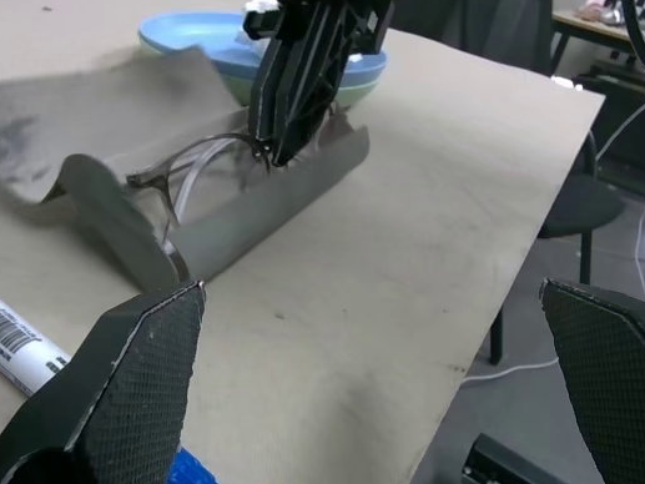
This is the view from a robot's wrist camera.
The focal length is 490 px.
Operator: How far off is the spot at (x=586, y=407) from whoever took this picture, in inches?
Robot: Roughly 3.2 in
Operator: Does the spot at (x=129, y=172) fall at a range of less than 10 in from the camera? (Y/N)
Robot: Y
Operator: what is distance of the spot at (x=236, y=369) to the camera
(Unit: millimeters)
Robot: Roughly 150 mm
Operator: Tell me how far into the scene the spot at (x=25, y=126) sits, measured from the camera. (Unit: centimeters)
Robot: Roughly 19.7 cm
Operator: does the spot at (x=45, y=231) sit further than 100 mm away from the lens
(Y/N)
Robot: Y
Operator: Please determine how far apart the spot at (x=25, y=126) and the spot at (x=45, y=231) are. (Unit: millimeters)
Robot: Roughly 46 mm
